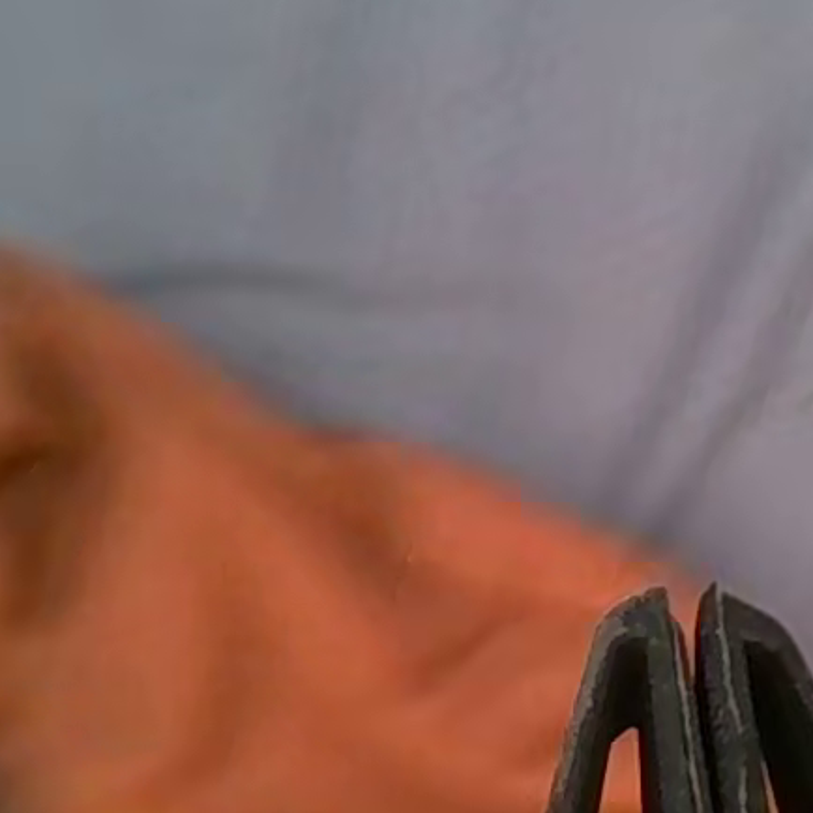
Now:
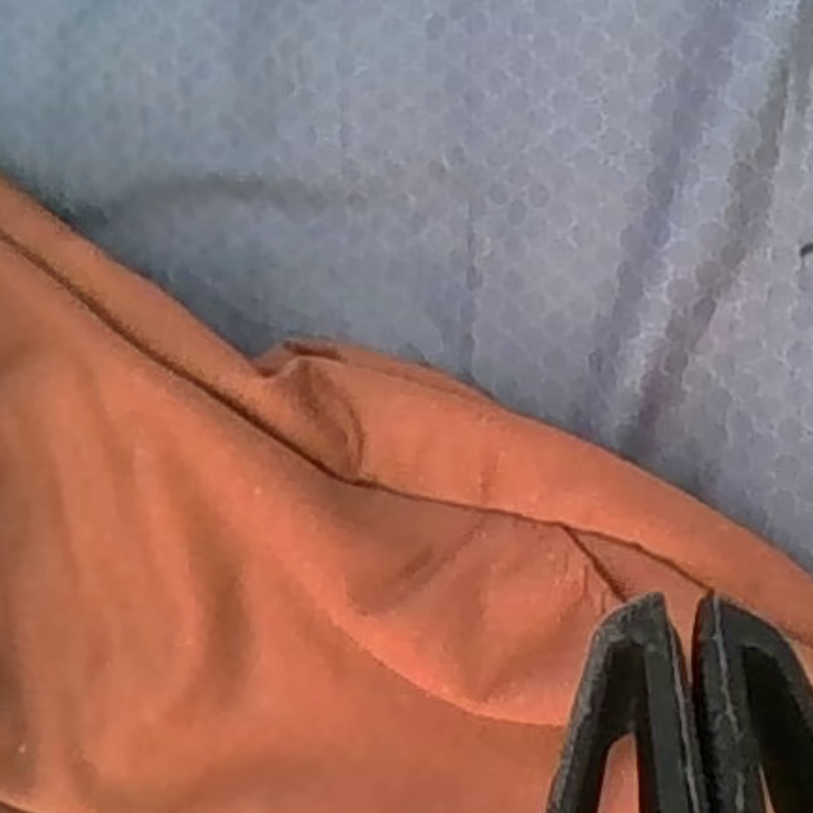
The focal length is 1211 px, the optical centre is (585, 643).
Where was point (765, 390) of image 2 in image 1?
[775, 513]
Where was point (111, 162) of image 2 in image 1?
[150, 245]
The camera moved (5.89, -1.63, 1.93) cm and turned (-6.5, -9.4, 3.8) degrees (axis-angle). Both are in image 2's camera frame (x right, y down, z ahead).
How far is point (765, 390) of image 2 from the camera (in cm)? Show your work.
In image 1: (775, 513)
Lens distortion: small
With the camera's turn undone = (775, 513) rotated by (6.5, 9.4, -3.8) degrees = (978, 343)
Shift in x = 978 - 765 = 213 px
Pixels from centre = 978 - 585 = 393 px
Depth = (focal length × move right - pixels from centre × move ahead) / shift = (1211 × 5.89 - 393 × 1.93) / 213 = (7132.79 - 758.49) / 213 = 6374.3 / 213 = 29.9 cm
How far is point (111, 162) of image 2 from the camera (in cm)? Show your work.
In image 1: (150, 245)
Lens distortion: small
With the camera's turn undone = (150, 245) rotated by (6.5, 9.4, -3.8) degrees = (321, 133)
Shift in x = 321 - 111 = 210 px
Pixels from centre = 321 - 585 = -264 px
Depth = (focal length × move right - pixels from centre × move ahead) / shift = (1211 × 5.89 - (-264) × 1.93) / 210 = (7132.79 - (-509.52)) / 210 = 7642.31 / 210 = 36.4 cm
